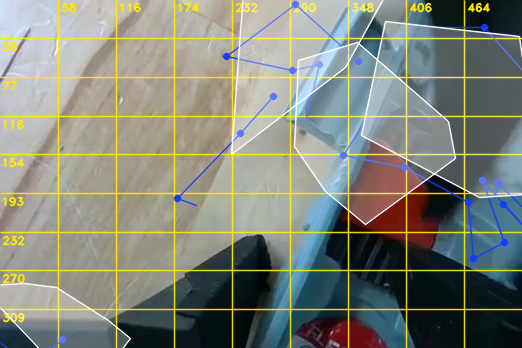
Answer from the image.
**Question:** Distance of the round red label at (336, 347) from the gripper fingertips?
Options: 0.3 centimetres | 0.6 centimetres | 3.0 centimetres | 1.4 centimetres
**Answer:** 3.0 centimetres

